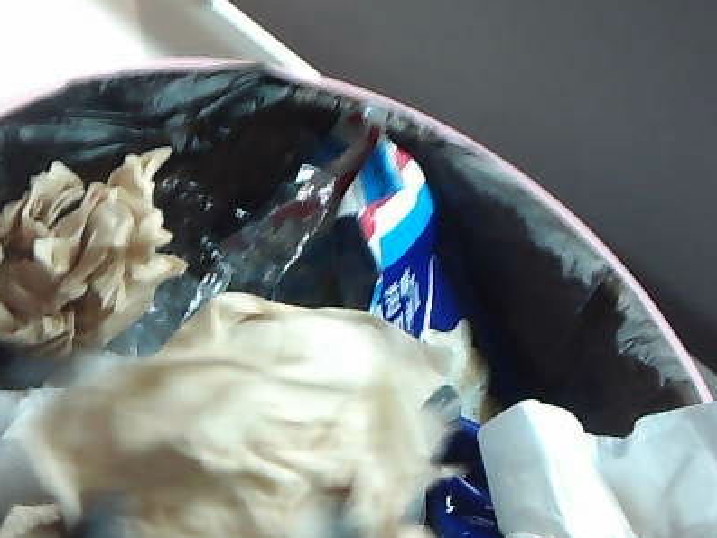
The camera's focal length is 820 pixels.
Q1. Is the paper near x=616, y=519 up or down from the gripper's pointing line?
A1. down

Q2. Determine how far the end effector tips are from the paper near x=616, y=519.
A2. ~0.158 m

